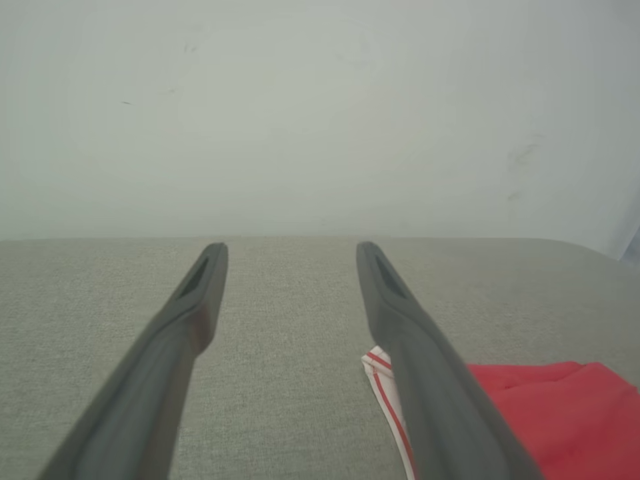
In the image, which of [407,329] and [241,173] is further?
[241,173]

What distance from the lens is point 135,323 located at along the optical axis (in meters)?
0.28

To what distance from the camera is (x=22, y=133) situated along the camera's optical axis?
496 millimetres

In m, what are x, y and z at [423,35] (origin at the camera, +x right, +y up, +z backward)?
(0.187, 0.373, -0.583)

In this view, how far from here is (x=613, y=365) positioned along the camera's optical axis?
31.7 centimetres

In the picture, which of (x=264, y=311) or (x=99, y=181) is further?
(x=99, y=181)

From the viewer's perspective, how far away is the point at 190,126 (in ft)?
1.82

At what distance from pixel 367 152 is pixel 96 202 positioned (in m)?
0.53

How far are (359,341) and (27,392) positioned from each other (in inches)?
10.11

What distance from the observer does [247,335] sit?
29.1cm

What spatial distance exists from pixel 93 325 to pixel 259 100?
1.449 feet

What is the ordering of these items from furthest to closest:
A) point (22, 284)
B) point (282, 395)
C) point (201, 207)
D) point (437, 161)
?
1. point (437, 161)
2. point (201, 207)
3. point (22, 284)
4. point (282, 395)

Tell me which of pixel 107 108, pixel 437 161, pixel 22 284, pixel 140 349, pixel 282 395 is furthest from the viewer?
pixel 437 161

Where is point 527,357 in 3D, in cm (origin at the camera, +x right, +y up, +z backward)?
(19.3, -10.9, -31.1)

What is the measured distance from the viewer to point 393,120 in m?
0.64

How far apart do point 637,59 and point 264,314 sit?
1.00 m

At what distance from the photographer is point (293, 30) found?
527 millimetres

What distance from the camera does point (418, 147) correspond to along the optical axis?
688 mm

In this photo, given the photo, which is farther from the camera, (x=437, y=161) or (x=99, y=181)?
(x=437, y=161)

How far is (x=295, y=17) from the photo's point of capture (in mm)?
519

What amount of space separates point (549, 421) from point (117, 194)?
67.3 centimetres

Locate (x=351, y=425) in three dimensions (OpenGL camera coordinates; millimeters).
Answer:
(22, -130, -232)

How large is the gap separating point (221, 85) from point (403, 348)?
0.58 m
